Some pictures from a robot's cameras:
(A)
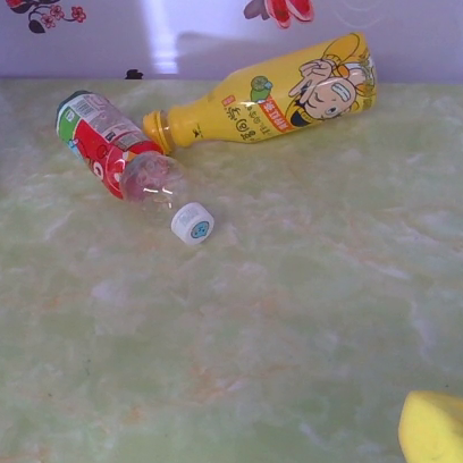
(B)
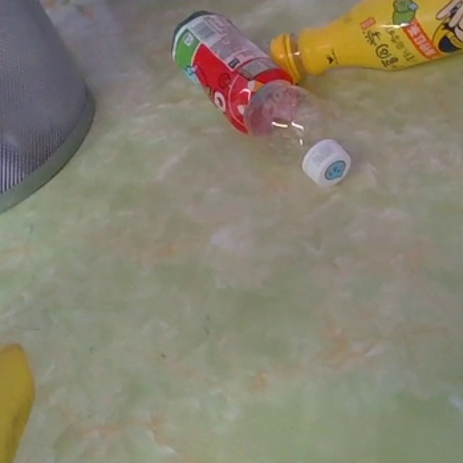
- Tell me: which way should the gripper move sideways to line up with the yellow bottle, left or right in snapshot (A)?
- right
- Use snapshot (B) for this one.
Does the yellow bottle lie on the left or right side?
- right
